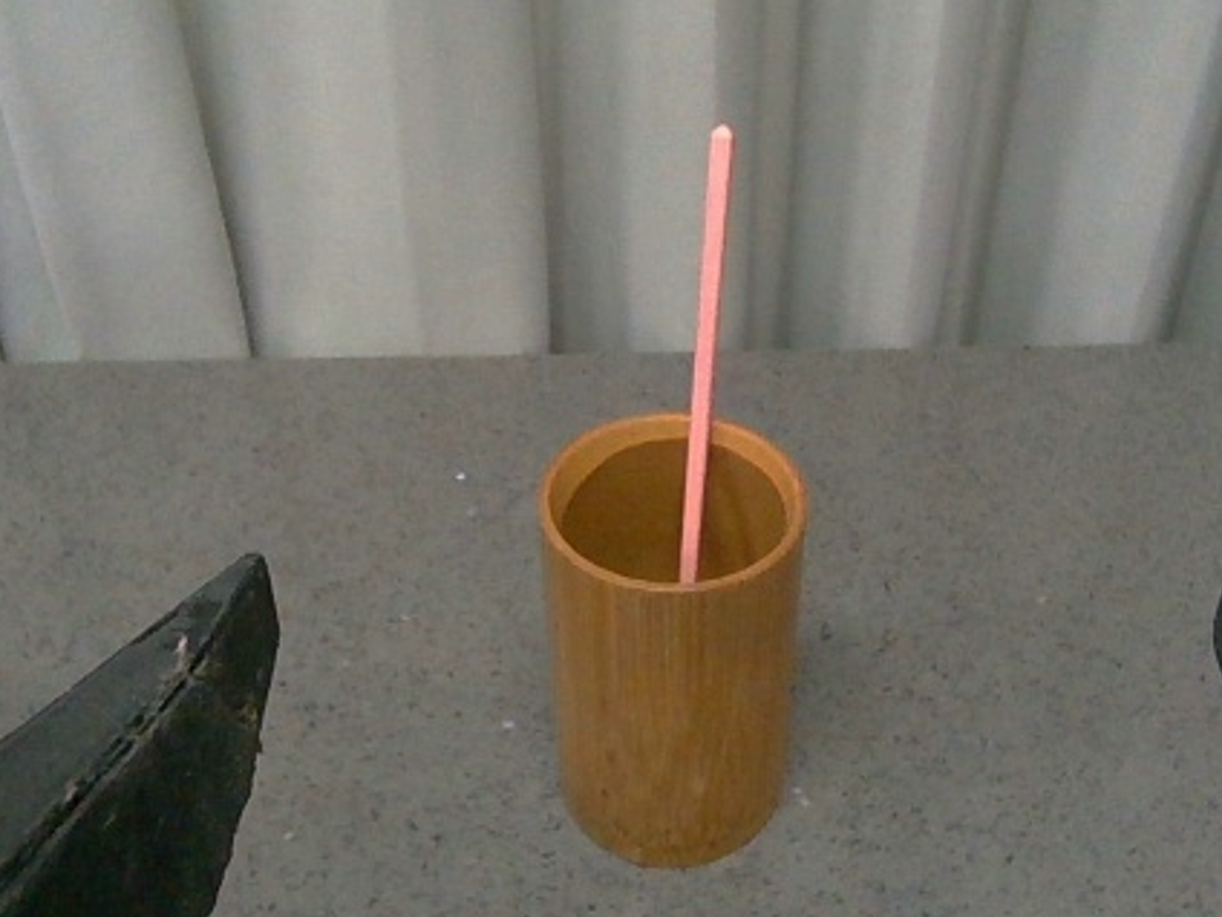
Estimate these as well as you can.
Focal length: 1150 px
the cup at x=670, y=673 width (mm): 72
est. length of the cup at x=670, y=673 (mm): 147
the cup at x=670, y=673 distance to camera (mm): 324
